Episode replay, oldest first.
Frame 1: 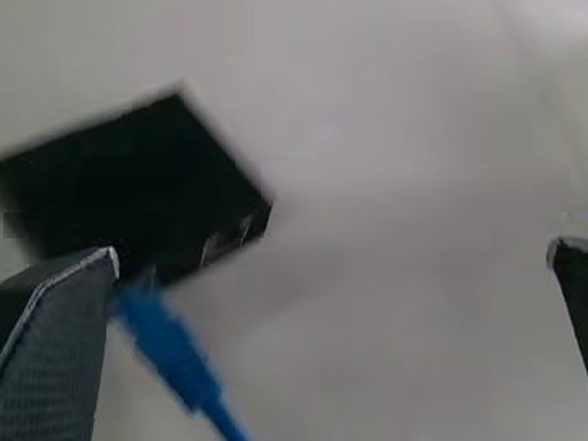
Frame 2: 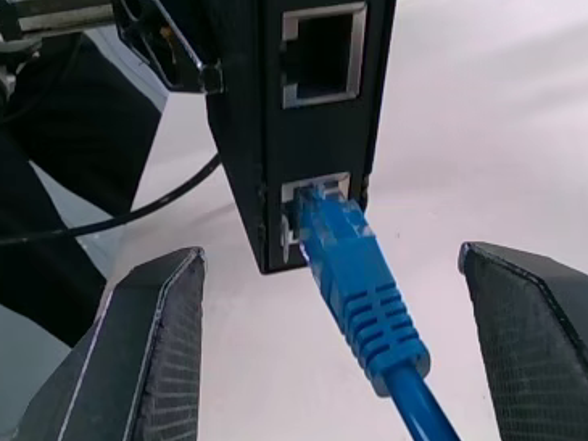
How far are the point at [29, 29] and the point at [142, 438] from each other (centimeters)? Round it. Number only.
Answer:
13
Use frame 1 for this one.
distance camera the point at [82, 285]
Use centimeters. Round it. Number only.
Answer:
9
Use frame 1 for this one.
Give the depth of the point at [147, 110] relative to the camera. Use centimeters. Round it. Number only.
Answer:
17
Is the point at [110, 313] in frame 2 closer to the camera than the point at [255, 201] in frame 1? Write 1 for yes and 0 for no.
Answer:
1
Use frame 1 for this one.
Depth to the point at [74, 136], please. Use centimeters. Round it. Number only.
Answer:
16
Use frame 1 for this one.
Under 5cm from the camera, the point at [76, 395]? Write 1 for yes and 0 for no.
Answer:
0
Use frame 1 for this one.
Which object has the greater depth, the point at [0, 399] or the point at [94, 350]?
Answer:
point at [94, 350]
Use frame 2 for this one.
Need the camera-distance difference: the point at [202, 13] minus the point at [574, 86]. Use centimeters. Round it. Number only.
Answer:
-17
